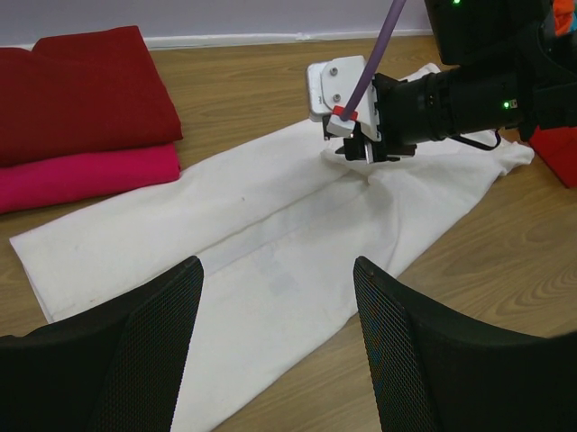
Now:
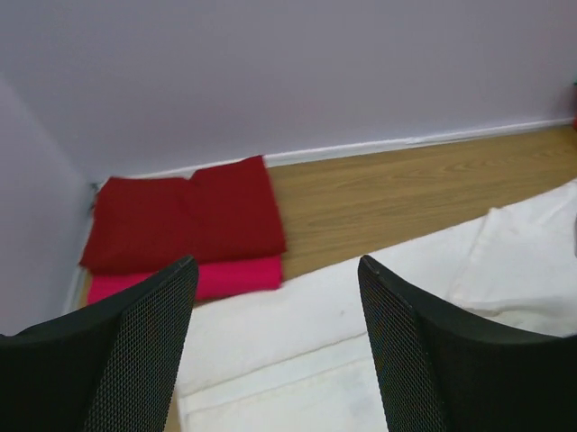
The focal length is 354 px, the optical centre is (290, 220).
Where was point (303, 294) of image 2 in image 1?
[207, 185]
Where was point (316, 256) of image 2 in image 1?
[216, 147]
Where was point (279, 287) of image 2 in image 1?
[179, 177]
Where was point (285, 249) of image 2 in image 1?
[180, 136]
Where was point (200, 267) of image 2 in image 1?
[68, 158]
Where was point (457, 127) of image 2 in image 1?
[345, 26]
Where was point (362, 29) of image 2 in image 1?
out of view
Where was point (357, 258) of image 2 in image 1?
[262, 147]
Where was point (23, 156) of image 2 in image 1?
out of view
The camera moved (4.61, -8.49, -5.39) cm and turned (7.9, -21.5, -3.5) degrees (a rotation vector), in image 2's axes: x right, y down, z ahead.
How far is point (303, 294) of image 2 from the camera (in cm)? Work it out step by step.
Match in image 1: (207, 185)
Lens distortion: small
Without the rotation = (207, 185) rotated by (-7.9, 21.5, 3.5) degrees = (343, 234)
Shift in y = 234 - 294 = -60 px
Pixels from centre = 234 - 220 = 14 px
Depth = (focal length · move down - pixels from centre · move ahead) / shift = (354 · (-8.49) - 14 · (-5.39)) / (-60) = (-3005.46 - (-75.46)) / (-60) = -2930 / (-60) = 48.8 cm
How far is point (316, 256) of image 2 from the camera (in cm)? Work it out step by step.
Match in image 1: (216, 147)
Lens distortion: small
Without the rotation = (216, 147) rotated by (-7.9, 21.5, 3.5) degrees = (354, 197)
Shift in y = 197 - 256 = -59 px
Pixels from centre = 197 - 220 = -23 px
Depth = (focal length · move down - pixels from centre · move ahead) / shift = (354 · (-8.49) - (-23) · (-5.39)) / (-59) = (-3005.46 - 123.97) / (-59) = -3129.43 / (-59) = 53.0 cm
